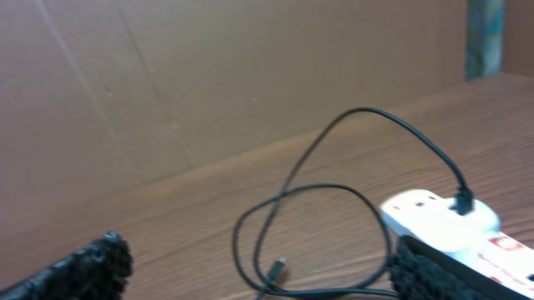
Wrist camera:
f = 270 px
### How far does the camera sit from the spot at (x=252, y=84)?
~59.8 centimeters

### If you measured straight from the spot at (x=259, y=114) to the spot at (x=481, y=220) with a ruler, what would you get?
~46.2 centimeters

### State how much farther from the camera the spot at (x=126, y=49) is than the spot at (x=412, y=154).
~11.3 centimeters

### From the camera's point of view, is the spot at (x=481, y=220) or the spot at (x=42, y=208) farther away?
the spot at (x=42, y=208)

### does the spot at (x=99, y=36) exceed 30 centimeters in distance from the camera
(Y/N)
Y

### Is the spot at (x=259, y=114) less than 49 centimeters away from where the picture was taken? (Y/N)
N

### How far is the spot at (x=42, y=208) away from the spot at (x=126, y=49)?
~47.1 centimeters

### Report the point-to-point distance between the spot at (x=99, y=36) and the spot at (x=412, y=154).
~63.1 centimeters

